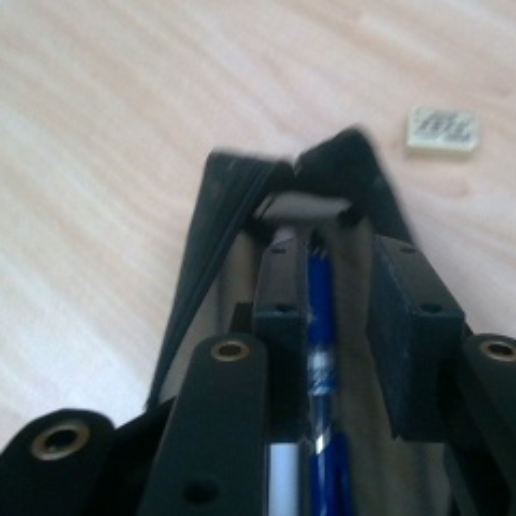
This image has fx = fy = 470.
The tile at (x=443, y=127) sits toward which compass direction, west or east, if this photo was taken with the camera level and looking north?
East.

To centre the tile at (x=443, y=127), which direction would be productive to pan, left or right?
Right.

